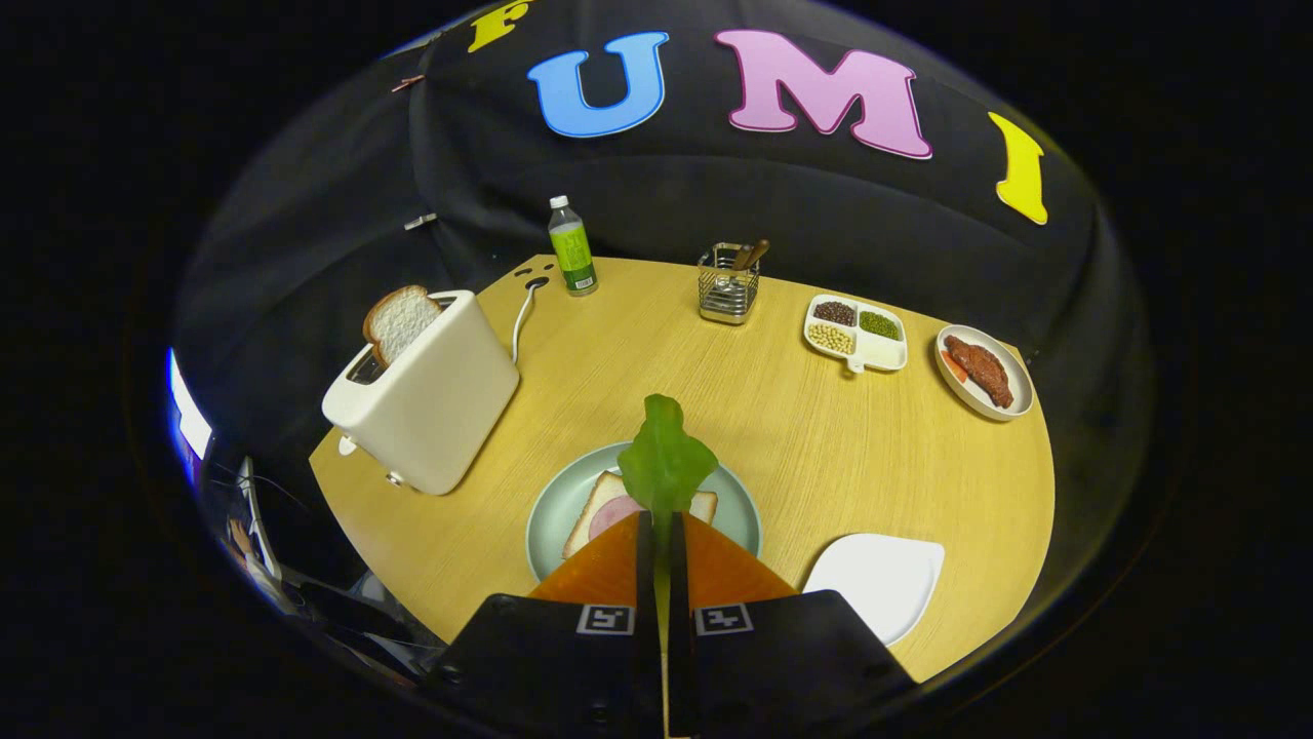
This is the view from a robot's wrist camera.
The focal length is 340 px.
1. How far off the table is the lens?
about 303 mm
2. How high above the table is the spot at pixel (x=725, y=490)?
about 16 mm
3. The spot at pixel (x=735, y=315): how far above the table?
about 24 mm
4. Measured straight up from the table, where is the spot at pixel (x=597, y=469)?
about 23 mm
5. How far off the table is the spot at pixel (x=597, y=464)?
about 27 mm
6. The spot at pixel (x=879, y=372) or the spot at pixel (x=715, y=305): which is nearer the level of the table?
the spot at pixel (x=879, y=372)
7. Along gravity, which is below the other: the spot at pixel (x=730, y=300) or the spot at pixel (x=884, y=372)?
the spot at pixel (x=884, y=372)
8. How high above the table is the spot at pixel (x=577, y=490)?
about 18 mm
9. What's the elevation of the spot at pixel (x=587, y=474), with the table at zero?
about 23 mm
